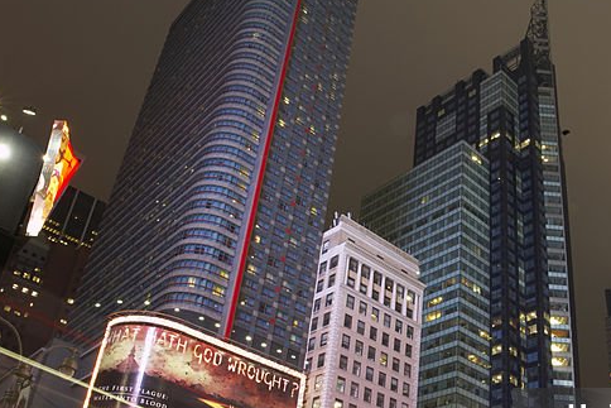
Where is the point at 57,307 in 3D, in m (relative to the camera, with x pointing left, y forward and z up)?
(18.31, 47.96, -8.08)

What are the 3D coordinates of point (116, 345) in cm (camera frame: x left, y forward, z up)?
(1715, 5781, -1337)

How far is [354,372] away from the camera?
7312 cm

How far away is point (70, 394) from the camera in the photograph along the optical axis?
61626 millimetres

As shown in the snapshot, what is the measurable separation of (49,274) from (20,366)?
28.7m

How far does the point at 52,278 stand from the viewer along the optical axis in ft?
151

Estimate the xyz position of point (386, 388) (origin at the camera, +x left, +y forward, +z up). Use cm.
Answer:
(-1060, 7549, -2388)

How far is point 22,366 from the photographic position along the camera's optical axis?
60.5 feet

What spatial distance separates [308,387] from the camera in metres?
72.6

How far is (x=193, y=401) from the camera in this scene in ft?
181

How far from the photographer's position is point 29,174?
14.5 meters

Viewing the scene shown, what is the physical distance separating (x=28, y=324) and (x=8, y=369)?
1063cm

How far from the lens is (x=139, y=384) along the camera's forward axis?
54493mm

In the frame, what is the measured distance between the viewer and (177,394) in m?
55.2
